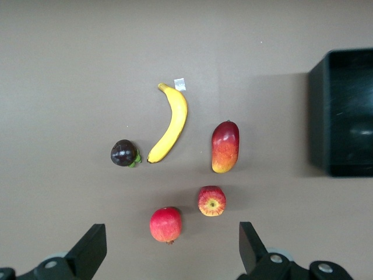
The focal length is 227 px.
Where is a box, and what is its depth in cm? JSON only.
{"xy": [344, 111], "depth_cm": 53.3}
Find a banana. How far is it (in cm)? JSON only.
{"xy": [170, 125], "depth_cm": 52.9}
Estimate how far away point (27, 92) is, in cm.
55.0
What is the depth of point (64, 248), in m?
0.593
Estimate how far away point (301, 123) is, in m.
0.541
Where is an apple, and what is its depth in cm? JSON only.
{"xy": [211, 201], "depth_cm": 50.8}
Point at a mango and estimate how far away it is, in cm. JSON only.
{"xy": [225, 146], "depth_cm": 49.8}
